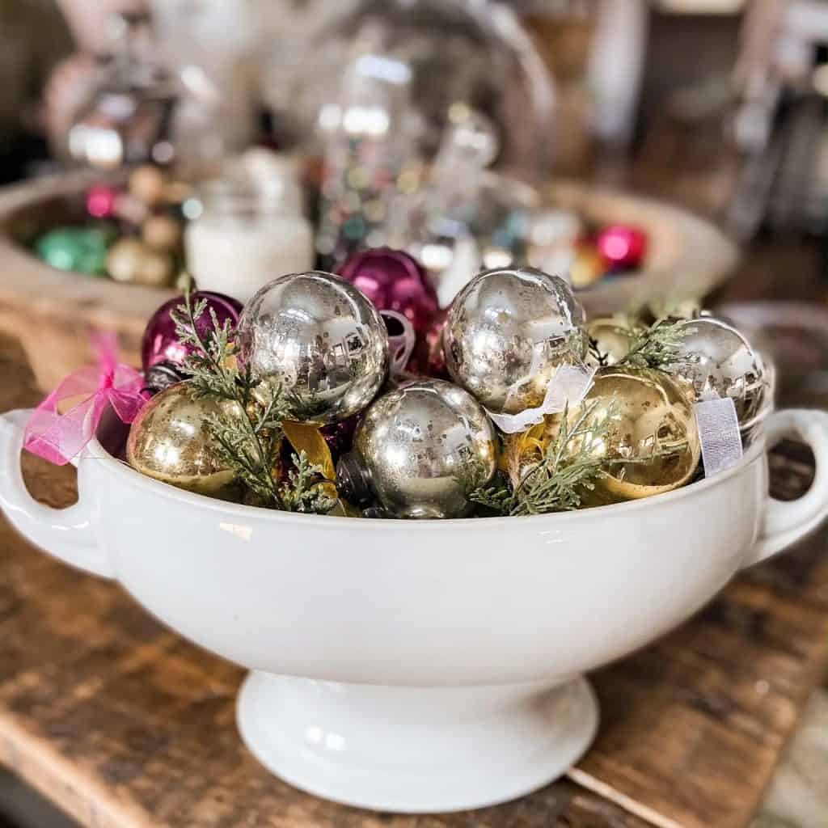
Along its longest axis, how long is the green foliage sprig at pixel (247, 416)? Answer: 10.1 cm
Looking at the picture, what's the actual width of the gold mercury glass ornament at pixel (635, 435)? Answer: 5.6 cm
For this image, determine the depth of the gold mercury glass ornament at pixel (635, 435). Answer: 61.4 cm
